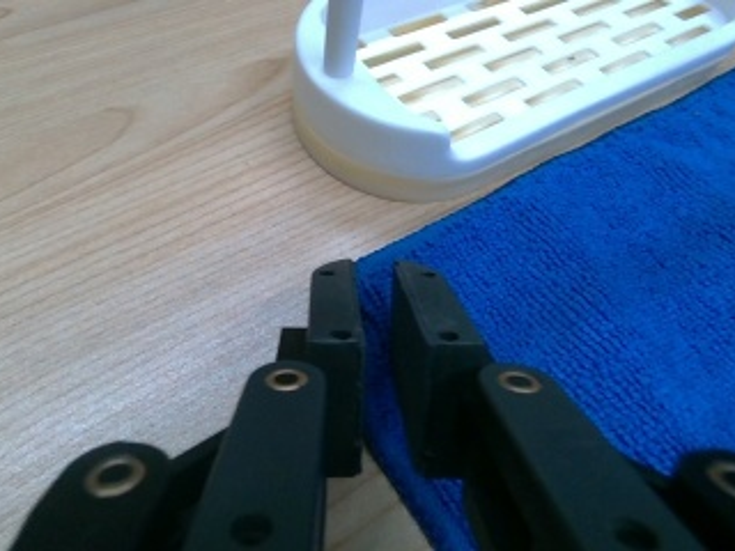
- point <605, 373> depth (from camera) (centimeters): 12
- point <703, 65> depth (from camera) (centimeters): 17
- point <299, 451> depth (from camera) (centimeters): 6
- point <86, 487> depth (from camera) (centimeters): 5
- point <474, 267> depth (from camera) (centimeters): 12
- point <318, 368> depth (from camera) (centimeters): 7
